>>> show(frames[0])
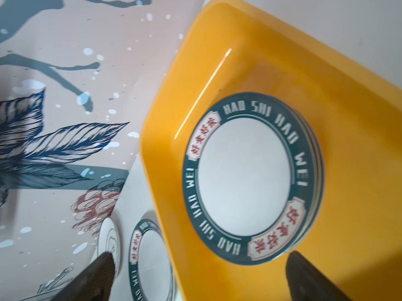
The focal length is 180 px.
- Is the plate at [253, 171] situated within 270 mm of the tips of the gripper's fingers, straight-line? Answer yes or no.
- Yes
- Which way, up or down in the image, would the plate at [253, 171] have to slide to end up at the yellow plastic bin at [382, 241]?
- Down
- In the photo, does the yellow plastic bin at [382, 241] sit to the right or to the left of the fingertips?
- Right
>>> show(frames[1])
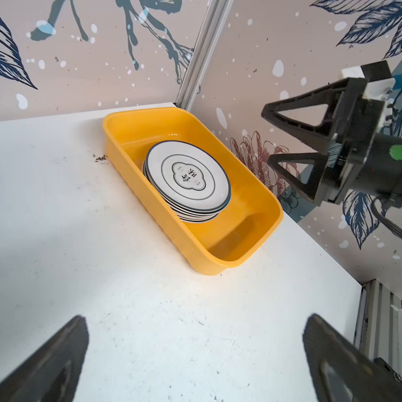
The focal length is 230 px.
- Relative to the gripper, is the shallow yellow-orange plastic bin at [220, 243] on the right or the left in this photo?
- Right
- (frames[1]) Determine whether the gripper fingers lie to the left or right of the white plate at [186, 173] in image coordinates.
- Right
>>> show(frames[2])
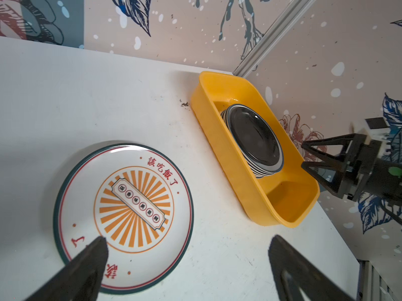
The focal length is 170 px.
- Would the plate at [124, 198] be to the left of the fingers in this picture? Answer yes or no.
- Yes
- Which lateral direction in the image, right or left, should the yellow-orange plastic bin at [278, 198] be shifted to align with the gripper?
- Left
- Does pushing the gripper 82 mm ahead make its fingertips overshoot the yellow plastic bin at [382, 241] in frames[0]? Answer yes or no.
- Yes
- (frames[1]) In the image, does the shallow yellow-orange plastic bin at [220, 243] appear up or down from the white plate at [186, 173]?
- Down
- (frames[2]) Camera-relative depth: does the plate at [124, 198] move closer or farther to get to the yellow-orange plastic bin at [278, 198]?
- Farther
